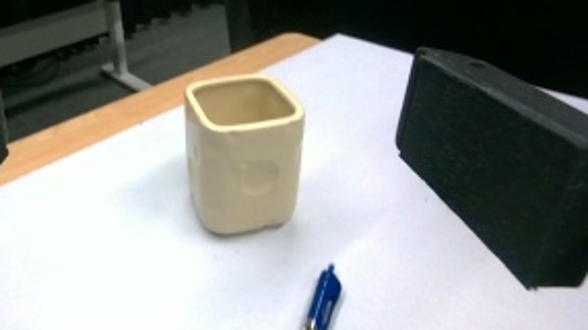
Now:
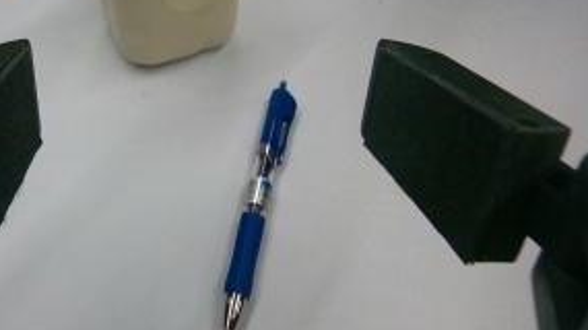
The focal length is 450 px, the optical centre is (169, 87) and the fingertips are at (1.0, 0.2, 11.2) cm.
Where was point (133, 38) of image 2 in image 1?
[211, 211]
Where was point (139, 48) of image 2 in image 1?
[215, 219]
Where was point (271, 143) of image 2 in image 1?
[316, 319]
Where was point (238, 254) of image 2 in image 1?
out of view
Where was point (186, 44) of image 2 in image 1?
[253, 220]
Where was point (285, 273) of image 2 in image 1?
out of view
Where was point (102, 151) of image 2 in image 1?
[177, 304]
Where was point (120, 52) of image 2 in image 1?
[199, 219]
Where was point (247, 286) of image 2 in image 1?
out of view
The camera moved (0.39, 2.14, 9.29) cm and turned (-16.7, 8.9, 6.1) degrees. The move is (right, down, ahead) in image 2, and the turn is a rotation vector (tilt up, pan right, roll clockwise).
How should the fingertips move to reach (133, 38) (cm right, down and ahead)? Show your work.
Match in image 1: (211, 211)
Lens distortion: small
With the camera's turn undone = (211, 211) rotated by (16.7, -8.9, -6.1) degrees = (146, 75)
Shift in y = 75 - 38 = 37 px
Pixels from centre = 75 - 87 = -12 px
Depth = (focal length * move down - pixels from centre * move ahead) / shift = (450 * 2.14 - (-12) * 9.29) / 37 = (963 - (-111.48)) / 37 = 1074.48 / 37 = 29.0 cm
Right of the camera = (x - centre x) * depth / focal length = (133 - 169) * 29.0 / 450 = -2.3 cm
Down from the camera = (y - centre y) * depth / focal length = (38 - 87) * 29.0 / 450 = -3.2 cm
Offset = (right, down, depth) - fingertips = (-2.3, -3.2, 29.0) - (1.0, 0.2, 11.2) = (-3.3, -3.4, 17.8) cm
Would closing now pinch that exact spot? no
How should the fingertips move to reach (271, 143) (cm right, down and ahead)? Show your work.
Match in image 1: (316, 319)
Lens distortion: small, but the shift is too small to rely on once the turn is undone
Estimated depth ≈ 24.1 cm
Right of the camera = (x - centre x) * depth / focal length = (271 - 169) * 24.1 / 450 = 5.5 cm
Down from the camera = (y - centre y) * depth / focal length = (143 - 87) * 24.1 / 450 = 3.0 cm
Offset = (right, down, depth) - fingertips = (5.5, 3.0, 24.1) - (1.0, 0.2, 11.2) = (4.5, 2.8, 12.9) cm
Would closing now pinch that exact spot? no
